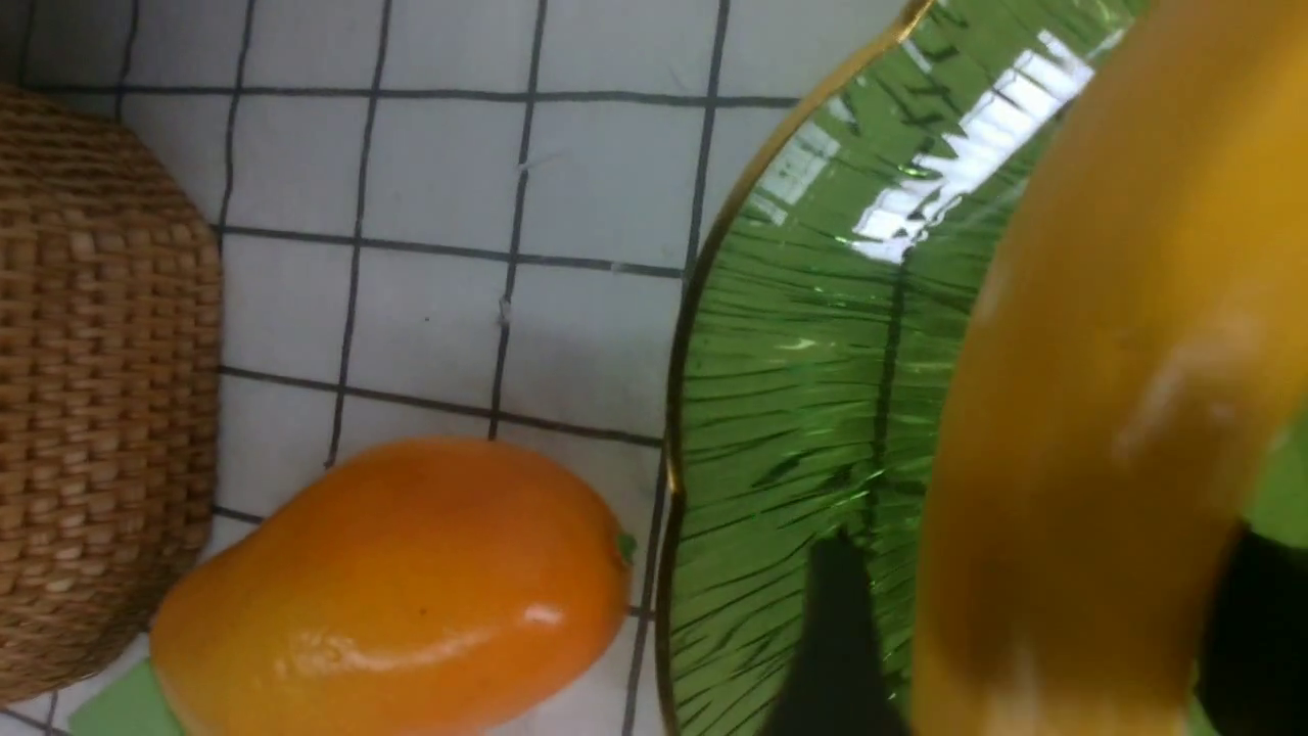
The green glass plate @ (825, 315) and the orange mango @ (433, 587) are 91 mm apart.
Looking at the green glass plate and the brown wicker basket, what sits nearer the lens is the green glass plate.
